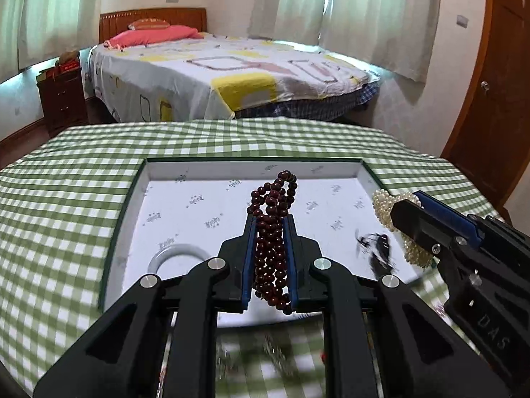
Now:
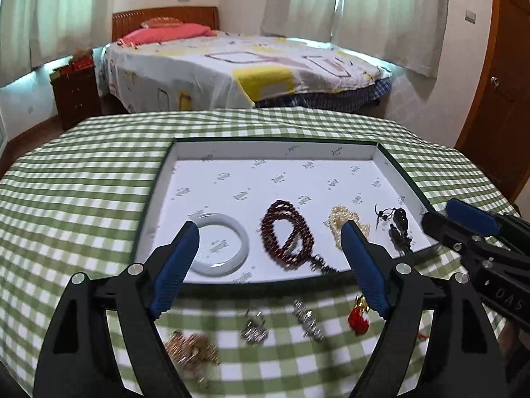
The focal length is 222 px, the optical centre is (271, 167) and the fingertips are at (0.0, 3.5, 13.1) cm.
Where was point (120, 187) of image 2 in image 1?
[93, 210]
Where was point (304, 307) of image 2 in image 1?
[275, 344]
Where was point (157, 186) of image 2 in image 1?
[128, 210]
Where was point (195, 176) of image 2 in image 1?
[167, 199]
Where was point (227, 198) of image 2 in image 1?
[198, 225]
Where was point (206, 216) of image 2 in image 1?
[175, 246]
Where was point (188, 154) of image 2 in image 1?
[160, 174]
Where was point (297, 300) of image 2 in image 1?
[267, 337]
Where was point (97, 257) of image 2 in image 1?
[72, 284]
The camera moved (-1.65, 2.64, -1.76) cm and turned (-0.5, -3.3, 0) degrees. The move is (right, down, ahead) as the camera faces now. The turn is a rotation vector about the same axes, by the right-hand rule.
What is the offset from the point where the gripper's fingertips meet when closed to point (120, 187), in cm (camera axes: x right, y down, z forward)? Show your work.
Match in image 1: (93, 210)
Lens distortion: too large to triangulate
Depth ≈ 24.5 cm
Right of the camera ≈ -20.1 cm
Down from the camera ≈ 2.7 cm
From the fingertips = (right, down, depth) − fingertips = (-20.1, 2.7, 24.5) − (0.0, 3.5, 13.1) = (-20.1, -0.8, 11.4) cm
Would closing now pinch that exact spot? no
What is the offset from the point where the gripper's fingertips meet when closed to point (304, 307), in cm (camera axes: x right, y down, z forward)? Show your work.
Match in image 1: (275, 344)
Lens distortion: too large to triangulate
Depth ≈ 15.4 cm
Right of the camera ≈ 2.7 cm
Down from the camera ≈ 11.5 cm
From the fingertips = (right, down, depth) − fingertips = (2.7, 11.5, 15.4) − (0.0, 3.5, 13.1) = (2.7, 8.0, 2.3) cm
Would closing now pinch that exact spot? no
